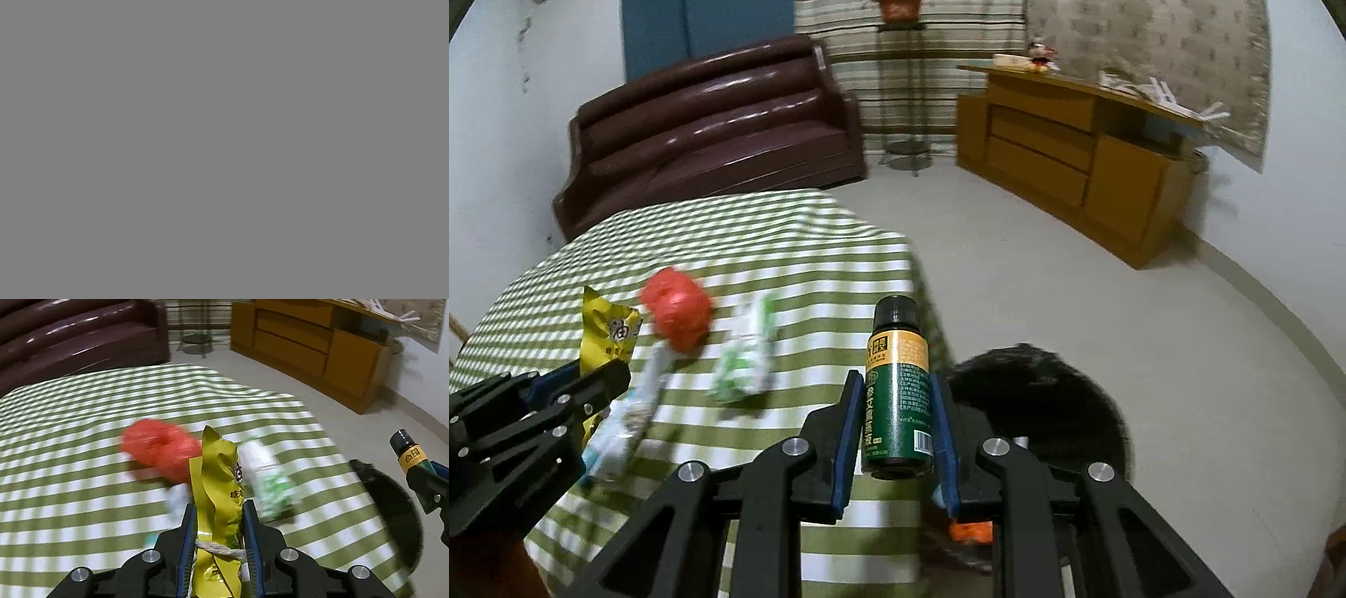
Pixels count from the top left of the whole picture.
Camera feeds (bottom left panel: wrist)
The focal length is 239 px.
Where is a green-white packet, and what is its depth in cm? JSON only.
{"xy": [269, 486], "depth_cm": 18.2}
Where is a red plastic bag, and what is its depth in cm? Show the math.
Location: (159, 453)
Edges: (150, 467), (176, 425)
Span in the image = sqrt((176 - 150)^2 + (467 - 425)^2) = 49 px
Physical span: about 4.4 cm
Distance from the camera = focal length * physical span / span in the image = 239 * 4.4 / 49 = 21.5 cm
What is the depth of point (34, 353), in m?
1.371
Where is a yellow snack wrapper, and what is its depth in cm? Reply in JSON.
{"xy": [218, 501], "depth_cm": 10.5}
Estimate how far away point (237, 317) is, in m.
1.820
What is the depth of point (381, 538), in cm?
15.8
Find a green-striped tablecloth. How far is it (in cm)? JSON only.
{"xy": [23, 501], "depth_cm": 18.1}
